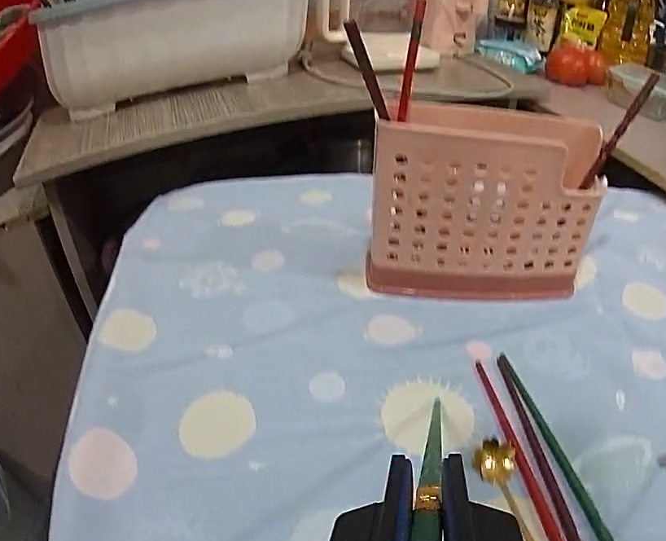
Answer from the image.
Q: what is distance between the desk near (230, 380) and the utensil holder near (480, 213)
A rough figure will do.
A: Looks like 217 millimeters.
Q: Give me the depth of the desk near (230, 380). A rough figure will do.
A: It's 338 millimeters away.
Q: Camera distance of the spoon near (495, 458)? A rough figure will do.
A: About 272 millimeters.
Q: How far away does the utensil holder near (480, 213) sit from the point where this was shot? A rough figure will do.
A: About 361 millimeters.
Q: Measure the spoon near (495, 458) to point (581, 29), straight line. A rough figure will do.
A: About 1040 millimeters apart.
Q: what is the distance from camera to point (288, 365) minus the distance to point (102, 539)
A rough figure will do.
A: 111 millimeters more distance.
